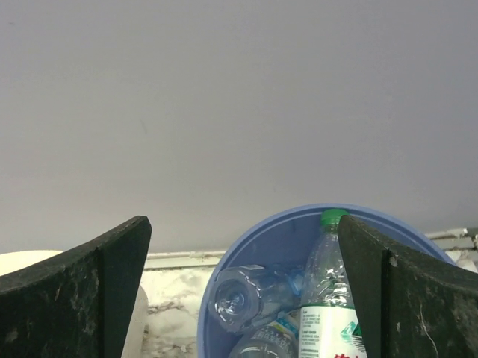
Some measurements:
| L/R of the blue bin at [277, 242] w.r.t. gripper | right |
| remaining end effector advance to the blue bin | 100 mm |
